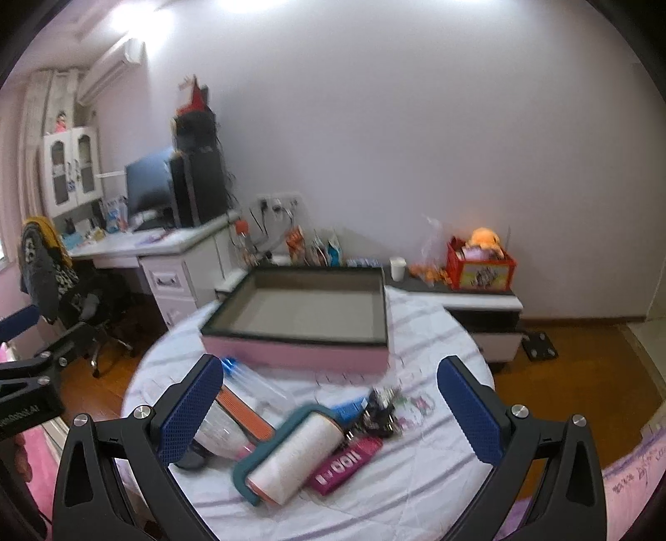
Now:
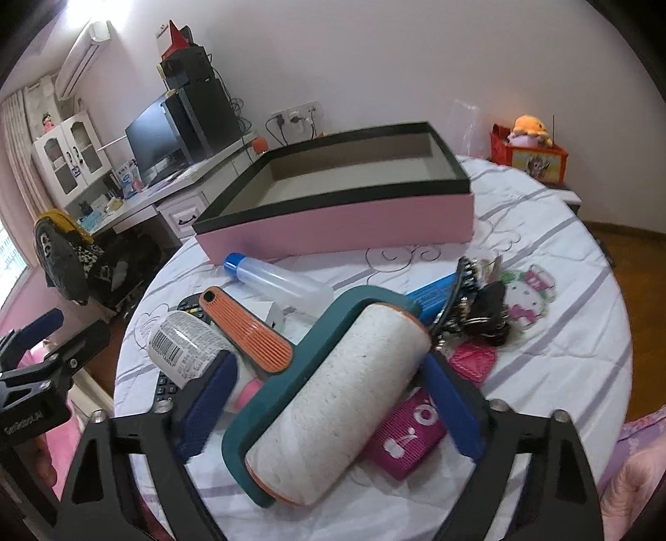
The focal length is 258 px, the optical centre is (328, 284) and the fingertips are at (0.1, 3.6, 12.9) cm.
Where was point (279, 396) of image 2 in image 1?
[266, 451]
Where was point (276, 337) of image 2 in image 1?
[262, 422]
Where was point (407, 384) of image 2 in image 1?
[330, 454]
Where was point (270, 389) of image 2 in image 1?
[261, 448]
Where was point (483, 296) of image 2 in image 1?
[379, 413]
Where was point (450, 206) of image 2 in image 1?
[372, 355]
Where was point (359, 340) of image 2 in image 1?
[306, 430]
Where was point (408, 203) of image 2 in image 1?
[346, 351]
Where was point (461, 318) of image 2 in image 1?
[364, 423]
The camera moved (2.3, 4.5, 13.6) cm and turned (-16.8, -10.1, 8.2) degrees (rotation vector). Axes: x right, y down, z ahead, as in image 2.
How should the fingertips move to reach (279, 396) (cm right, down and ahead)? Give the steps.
Same point in image 1: (266, 451)
Lens distortion: too large to triangulate
Depth by eye: about 11.7 cm
Right of the camera: about -2.4 cm
Down from the camera: about 5.5 cm
Offset = (right, down, depth) - fingertips = (-2.4, 5.5, 11.7) - (0.1, 3.6, 12.9) = (-2.5, 1.9, -1.2) cm
Between the fingers? maybe
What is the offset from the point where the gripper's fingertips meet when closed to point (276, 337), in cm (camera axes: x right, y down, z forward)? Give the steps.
Same point in image 1: (262, 422)
Lens distortion: too large to triangulate
Depth by eye: about 13.8 cm
Right of the camera = (x - centre x) * depth / focal length = (276 - 328) * 13.8 / 258 = -2.8 cm
Down from the camera = (y - centre y) * depth / focal length = (337 - 284) * 13.8 / 258 = 2.8 cm
Offset = (right, down, depth) - fingertips = (-2.8, 2.8, 13.8) - (0.1, 3.6, 12.9) = (-2.9, -0.8, 0.9) cm
Between the fingers? maybe
